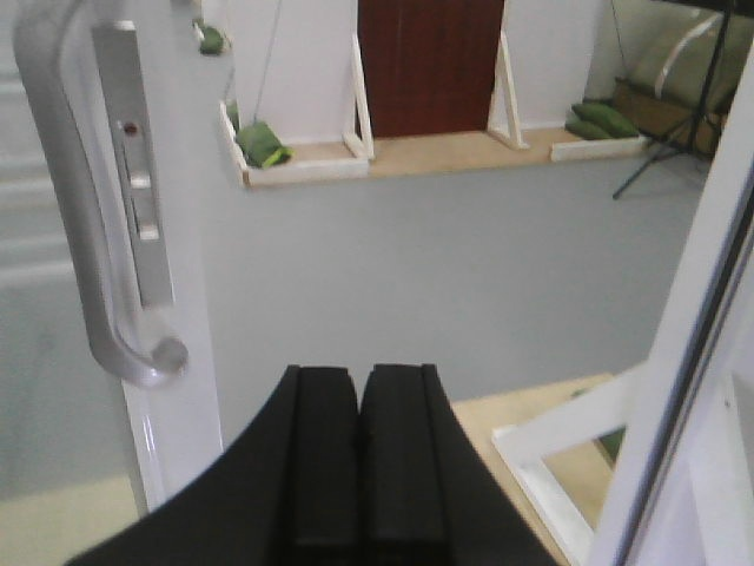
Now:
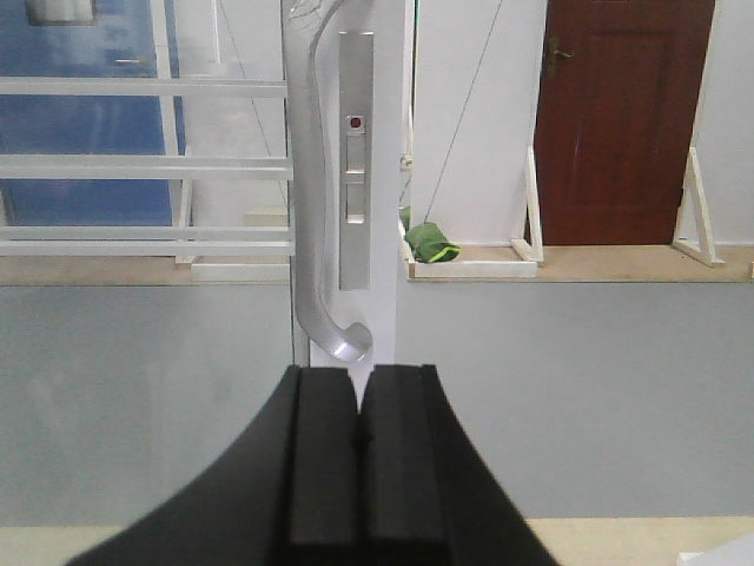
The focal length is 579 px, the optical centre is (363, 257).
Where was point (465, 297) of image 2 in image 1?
[301, 200]
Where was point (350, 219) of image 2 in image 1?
[142, 233]
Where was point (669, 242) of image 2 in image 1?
[484, 128]
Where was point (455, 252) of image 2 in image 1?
[288, 155]
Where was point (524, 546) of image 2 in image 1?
on the gripper
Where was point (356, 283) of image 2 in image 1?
[159, 299]
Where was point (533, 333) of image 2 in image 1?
[366, 232]
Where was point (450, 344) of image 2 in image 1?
[289, 253]
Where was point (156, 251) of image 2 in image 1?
out of view
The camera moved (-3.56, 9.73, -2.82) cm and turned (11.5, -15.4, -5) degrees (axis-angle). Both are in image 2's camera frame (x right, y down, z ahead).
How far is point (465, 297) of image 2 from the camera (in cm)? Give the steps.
Match in image 1: (301, 200)
Lens distortion: small
With the camera's turn undone = (301, 200) rotated by (-11.5, 15.4, 5) degrees = (458, 319)
Parallax in y = 319 − 297 = 22 px
Pixels from centre = 319 − 257 = 62 px
Depth = (focal length × move down − pixels from centre × move ahead) / parallax = (579 × 9.73 − 62 × (-2.82)) / 22 = (5633.67 − (-174.84)) / 22 = 5808.51 / 22 = 264.0 cm
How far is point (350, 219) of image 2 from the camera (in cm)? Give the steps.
Match in image 1: (142, 233)
Lens distortion: small
With the camera's turn undone = (142, 233) rotated by (-11.5, 15.4, 5) degrees = (304, 337)
Parallax in y = 337 − 219 = 118 px
Pixels from centre = 337 − 257 = 80 px
Depth = (focal length × move down − pixels from centre × move ahead) / parallax = (579 × 9.73 − 80 × (-2.82)) / 118 = (5633.67 − (-225.6)) / 118 = 5859.27 / 118 = 49.7 cm
